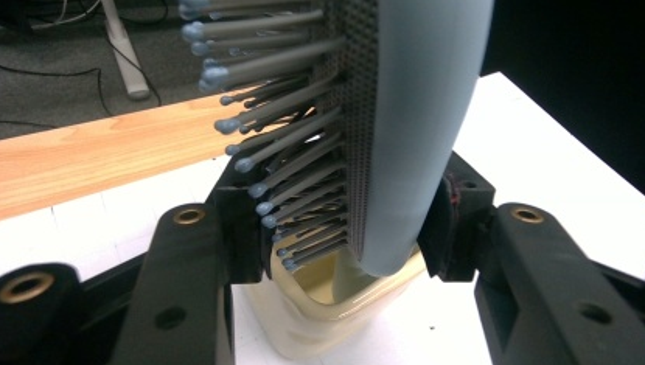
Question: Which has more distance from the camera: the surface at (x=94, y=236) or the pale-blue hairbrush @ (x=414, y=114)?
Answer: the surface at (x=94, y=236)

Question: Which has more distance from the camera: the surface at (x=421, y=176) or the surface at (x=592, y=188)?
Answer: the surface at (x=592, y=188)

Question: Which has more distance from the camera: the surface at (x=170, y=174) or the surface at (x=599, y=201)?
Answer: the surface at (x=599, y=201)

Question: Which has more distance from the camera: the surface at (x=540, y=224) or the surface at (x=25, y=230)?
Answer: the surface at (x=25, y=230)

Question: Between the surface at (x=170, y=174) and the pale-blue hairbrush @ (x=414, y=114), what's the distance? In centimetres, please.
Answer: roughly 25.8 centimeters

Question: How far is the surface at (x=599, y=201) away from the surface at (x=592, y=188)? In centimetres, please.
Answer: roughly 1.6 centimeters

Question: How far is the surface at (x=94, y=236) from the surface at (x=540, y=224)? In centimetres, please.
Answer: roughly 26.6 centimeters

